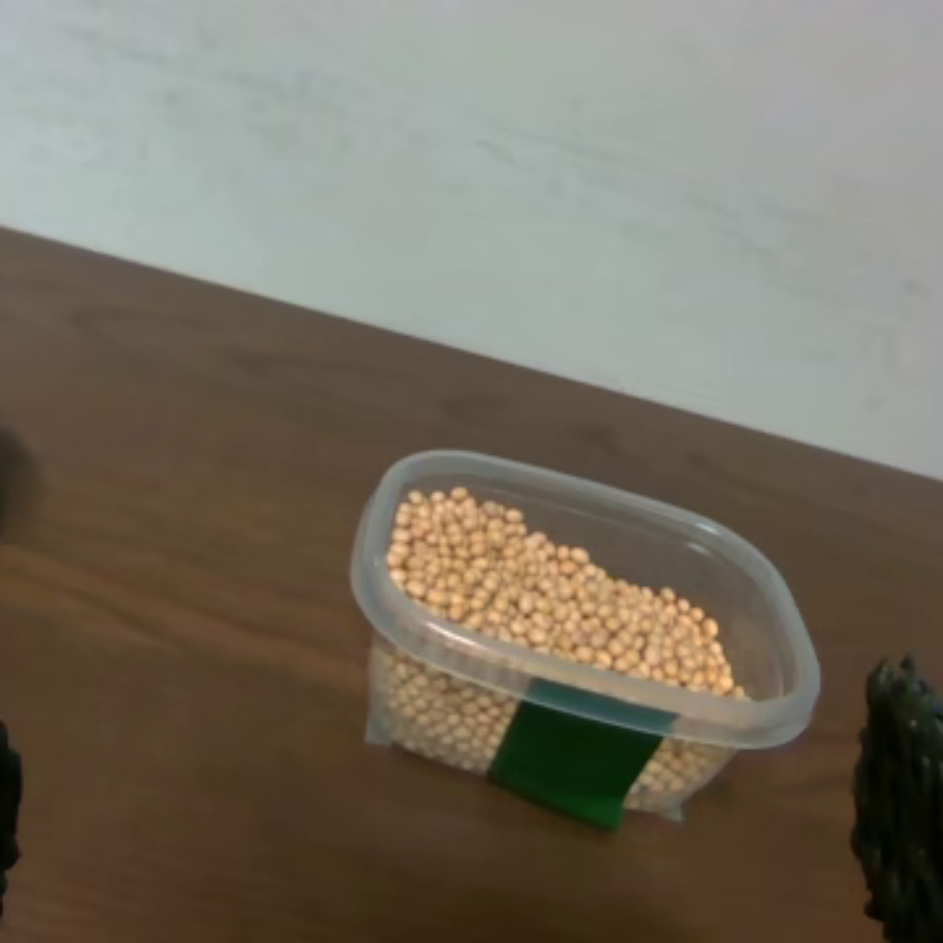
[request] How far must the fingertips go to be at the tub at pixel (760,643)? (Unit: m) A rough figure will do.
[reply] 0.24m
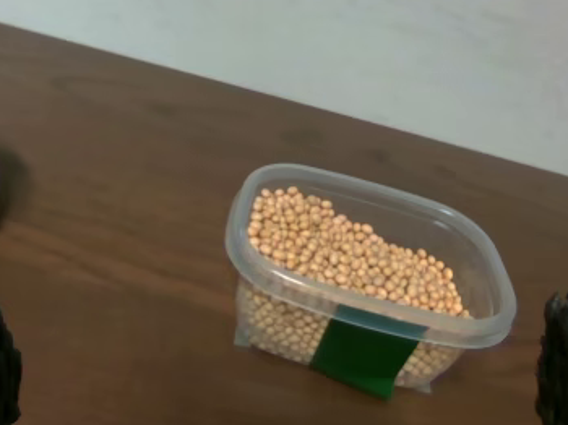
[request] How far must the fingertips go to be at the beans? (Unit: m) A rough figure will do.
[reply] 0.23m
